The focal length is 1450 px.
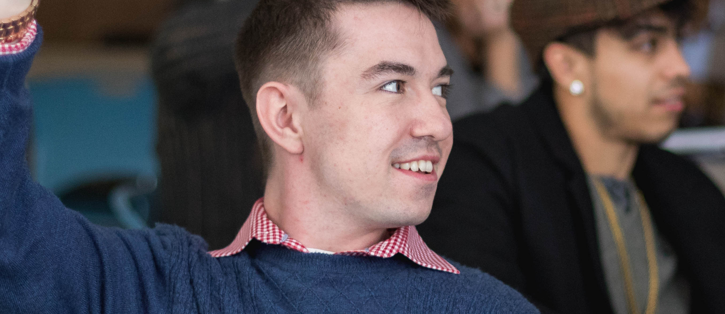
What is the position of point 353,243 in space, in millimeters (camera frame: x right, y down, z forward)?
(-7, 77, 1291)

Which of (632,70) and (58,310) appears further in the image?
(632,70)

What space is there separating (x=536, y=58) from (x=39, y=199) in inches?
37.8

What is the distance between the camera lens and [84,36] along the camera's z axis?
6273 mm

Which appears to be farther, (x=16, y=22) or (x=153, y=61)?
(x=153, y=61)

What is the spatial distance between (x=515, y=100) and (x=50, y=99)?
59.4 inches

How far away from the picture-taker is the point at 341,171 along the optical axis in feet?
4.14

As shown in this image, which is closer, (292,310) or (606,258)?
(292,310)

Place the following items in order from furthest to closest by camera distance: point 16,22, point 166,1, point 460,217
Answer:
point 166,1, point 460,217, point 16,22

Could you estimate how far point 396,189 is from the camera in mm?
1256

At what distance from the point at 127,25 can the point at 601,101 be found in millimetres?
4463

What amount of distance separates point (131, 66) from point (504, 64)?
6.28ft

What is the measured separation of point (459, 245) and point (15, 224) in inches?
27.9

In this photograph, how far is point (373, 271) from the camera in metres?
1.27

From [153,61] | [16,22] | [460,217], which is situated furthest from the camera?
[153,61]

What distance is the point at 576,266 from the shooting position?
6.06ft

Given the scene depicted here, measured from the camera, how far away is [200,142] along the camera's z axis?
8.26ft

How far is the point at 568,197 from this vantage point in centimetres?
188

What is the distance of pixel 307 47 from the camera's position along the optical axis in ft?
4.24

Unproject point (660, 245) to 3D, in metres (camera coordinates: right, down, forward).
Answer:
(0.42, 0.12, 2.00)

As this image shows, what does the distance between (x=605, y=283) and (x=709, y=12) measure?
212 cm

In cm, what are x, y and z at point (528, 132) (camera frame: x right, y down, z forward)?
(22, -3, 190)

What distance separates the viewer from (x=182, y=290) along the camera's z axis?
127 centimetres
